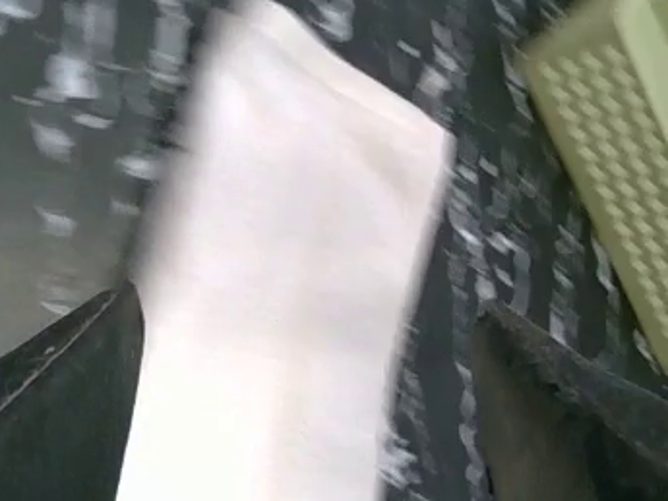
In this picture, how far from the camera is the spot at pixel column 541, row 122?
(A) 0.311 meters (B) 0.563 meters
B

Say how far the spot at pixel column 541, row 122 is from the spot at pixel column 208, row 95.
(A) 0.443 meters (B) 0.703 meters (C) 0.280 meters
C

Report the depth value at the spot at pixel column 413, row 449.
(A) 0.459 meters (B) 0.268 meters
A

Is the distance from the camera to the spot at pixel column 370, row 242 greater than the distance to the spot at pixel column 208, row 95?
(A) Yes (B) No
A

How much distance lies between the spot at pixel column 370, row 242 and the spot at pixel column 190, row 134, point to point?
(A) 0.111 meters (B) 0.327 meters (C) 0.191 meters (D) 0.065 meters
A

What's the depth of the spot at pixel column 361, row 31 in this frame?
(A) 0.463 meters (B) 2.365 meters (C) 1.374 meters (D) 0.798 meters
A

